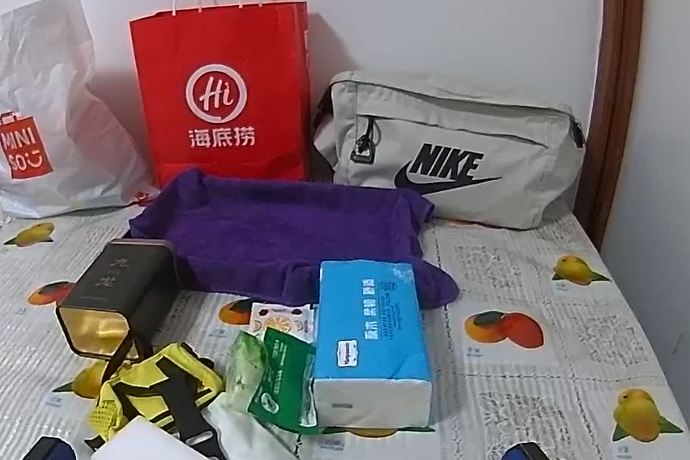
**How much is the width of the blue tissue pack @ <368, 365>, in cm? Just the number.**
8.4

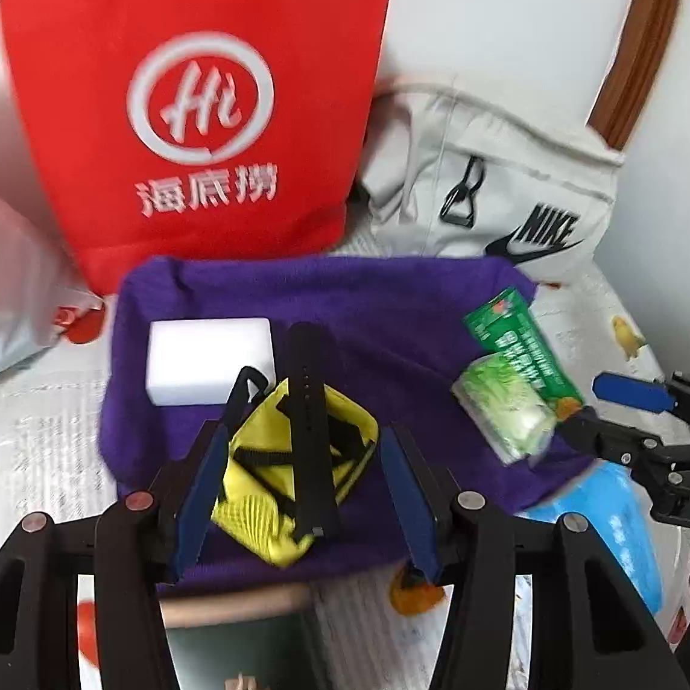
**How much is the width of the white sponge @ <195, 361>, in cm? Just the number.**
5.5

